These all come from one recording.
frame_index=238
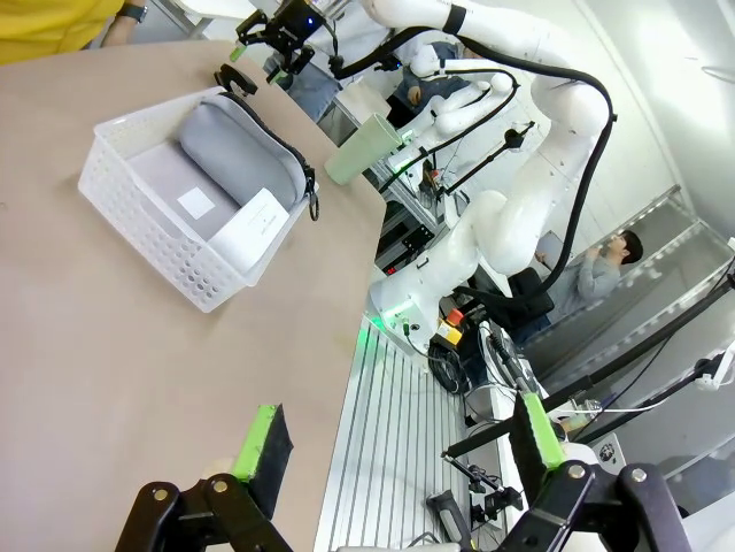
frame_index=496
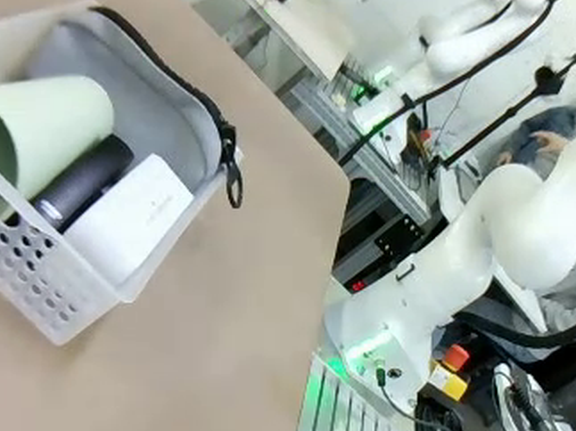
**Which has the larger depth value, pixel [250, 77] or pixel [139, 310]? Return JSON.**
{"value": "pixel [250, 77]"}

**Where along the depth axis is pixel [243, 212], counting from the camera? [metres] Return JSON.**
{"value_m": 0.73}

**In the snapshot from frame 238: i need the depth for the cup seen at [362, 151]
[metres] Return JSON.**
{"value_m": 0.85}

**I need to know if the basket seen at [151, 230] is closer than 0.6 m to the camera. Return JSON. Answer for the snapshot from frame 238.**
{"value": true}

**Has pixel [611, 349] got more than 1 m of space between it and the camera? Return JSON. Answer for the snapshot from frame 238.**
{"value": true}

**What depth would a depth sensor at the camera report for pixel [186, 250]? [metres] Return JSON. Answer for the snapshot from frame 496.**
{"value_m": 0.59}

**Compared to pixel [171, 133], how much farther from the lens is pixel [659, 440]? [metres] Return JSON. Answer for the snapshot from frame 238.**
{"value_m": 1.55}

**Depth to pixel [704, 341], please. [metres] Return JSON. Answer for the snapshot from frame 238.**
{"value_m": 2.07}

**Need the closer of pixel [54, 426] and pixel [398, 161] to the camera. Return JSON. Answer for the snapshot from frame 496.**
{"value": "pixel [54, 426]"}

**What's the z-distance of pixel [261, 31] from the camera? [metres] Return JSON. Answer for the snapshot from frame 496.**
{"value_m": 1.60}

